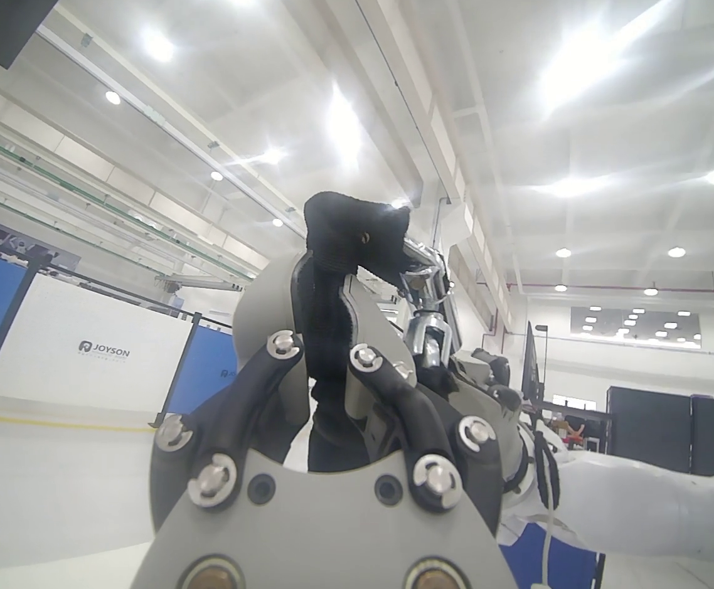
From where this photo was taken, how far away is the surface at (347, 142) (feet)?
15.0 ft.

how far is it the surface at (573, 42) to the surface at (347, 142)
Report lengths in feet.
Around 9.7 ft.

Depth of the surface at (573, 42) from the viewer (feet)?
Depth: 10.4 ft.

Quick one: depth of the surface at (266, 96) (feet)?
The camera is 12.8 ft from the surface at (266, 96).

depth from camera for the surface at (570, 201)
Report lengths in feet.
Close to 17.5 ft.

Can you tell how far the surface at (149, 186) is from the camera (feet)?
The depth is 16.3 ft.

